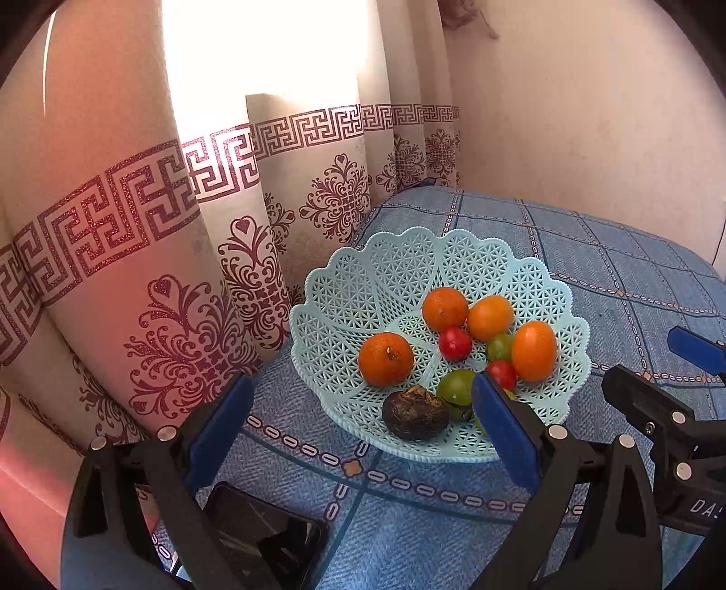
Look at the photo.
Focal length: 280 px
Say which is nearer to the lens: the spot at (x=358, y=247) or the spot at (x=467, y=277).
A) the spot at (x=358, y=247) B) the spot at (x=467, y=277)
B)

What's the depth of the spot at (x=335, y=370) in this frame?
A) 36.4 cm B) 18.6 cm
B)

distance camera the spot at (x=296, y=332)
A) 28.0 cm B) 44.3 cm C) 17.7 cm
C)

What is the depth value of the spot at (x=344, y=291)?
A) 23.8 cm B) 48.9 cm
A)

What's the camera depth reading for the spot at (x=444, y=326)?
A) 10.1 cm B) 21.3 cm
B)

